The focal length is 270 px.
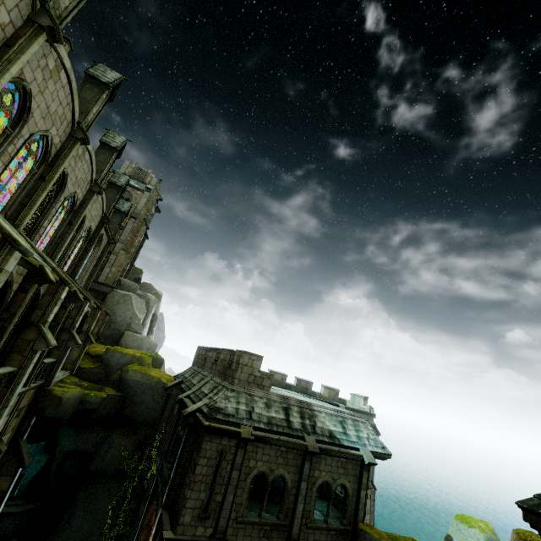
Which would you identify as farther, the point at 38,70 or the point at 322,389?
the point at 322,389

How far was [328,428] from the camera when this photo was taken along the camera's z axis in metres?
15.7

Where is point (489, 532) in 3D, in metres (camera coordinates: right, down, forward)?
(12.22, 14.63, 15.12)

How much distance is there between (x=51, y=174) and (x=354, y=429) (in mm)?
22232

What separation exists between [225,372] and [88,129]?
16634mm

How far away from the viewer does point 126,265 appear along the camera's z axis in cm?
3447

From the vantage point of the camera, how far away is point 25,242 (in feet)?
39.7

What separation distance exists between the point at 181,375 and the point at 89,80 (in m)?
23.2

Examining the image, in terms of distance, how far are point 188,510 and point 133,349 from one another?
2187 cm

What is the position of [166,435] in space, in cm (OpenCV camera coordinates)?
(-748, 1184, 1938)

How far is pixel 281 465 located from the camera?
1350 centimetres

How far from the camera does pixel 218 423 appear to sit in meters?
12.9

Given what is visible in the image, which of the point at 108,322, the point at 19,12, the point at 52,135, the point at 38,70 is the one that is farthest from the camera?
the point at 108,322

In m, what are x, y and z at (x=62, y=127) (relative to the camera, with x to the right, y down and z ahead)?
(-10.63, -7.34, 13.86)

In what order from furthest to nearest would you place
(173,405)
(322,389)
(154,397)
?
(322,389) > (154,397) > (173,405)

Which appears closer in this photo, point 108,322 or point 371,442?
point 371,442

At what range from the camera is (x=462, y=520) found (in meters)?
16.1

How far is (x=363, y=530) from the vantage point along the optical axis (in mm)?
13641

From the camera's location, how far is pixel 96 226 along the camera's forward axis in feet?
82.1

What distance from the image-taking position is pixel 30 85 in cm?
1065

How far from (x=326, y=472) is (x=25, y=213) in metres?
20.1

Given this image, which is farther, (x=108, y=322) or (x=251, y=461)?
(x=108, y=322)

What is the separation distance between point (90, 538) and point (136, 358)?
1192 centimetres
